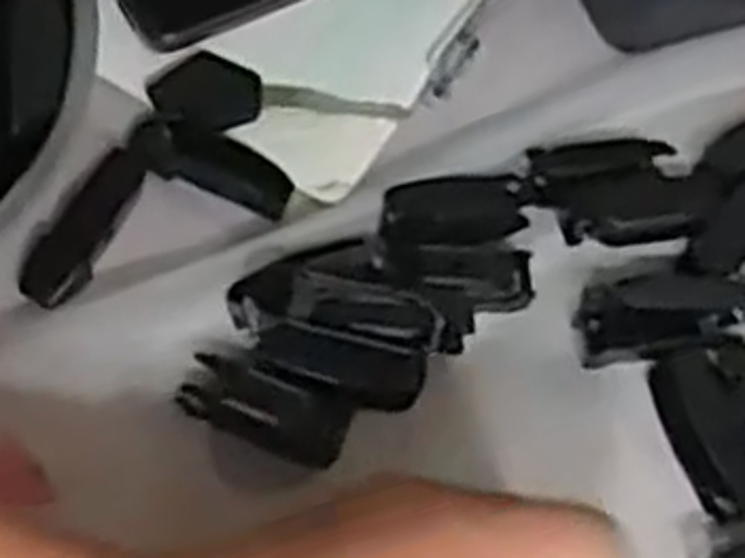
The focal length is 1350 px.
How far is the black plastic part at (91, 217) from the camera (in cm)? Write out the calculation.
Edges: (126, 147), (34, 306)
True size ≈ 5.6 cm
Size in the image = √((126 − 34)² + (306 − 147)²) = 184 px
Depth = focal length × true size ÷ size in the image = 1350 × 5.6 ÷ 184 = 41.1 cm
